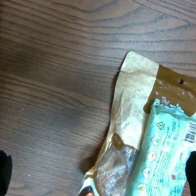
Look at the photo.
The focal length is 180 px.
From the hand's current position, the teal wrapped bar at [168, 152] is to the right.
Projected onto the approach axis, the distance from the fingertips to the teal wrapped bar at [168, 152] comes to 0.086 m.
